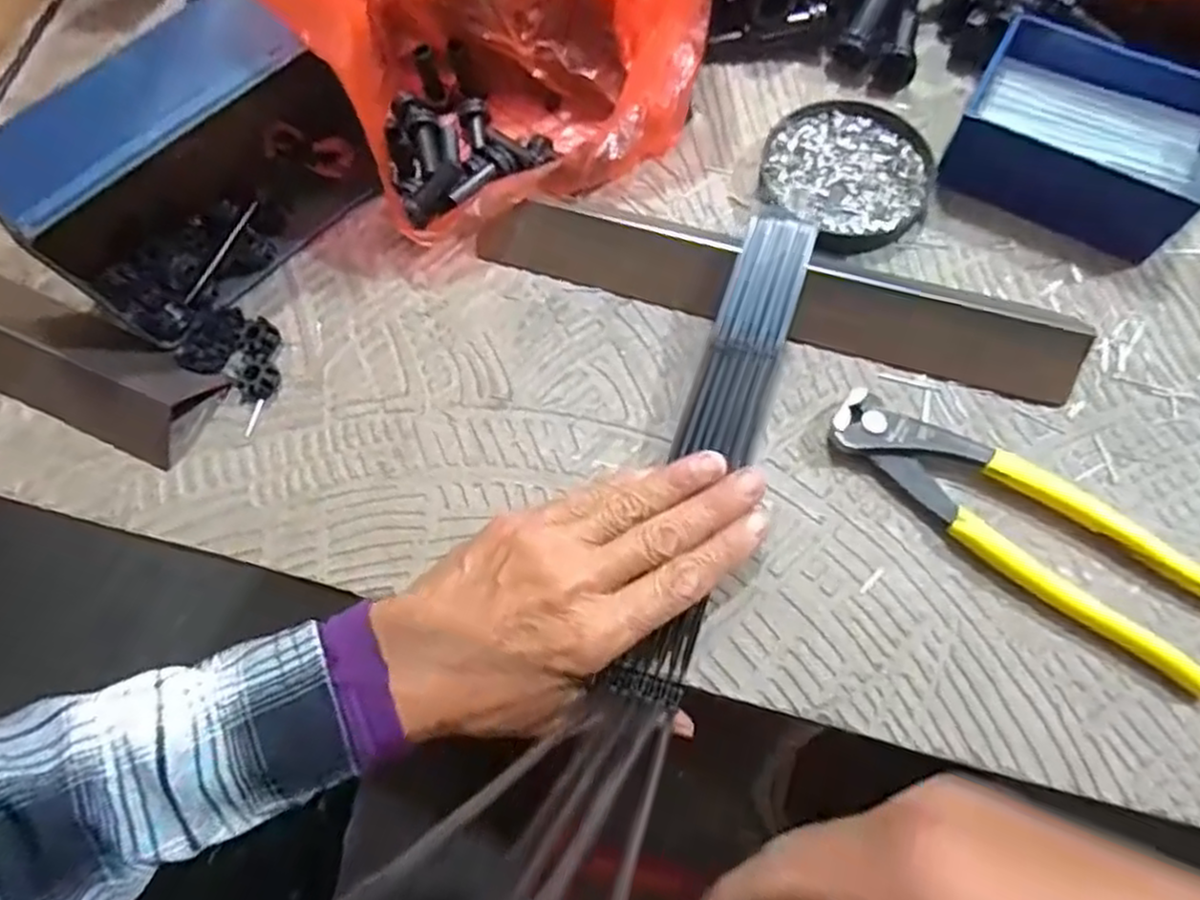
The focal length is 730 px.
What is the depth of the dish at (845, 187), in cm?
37.0
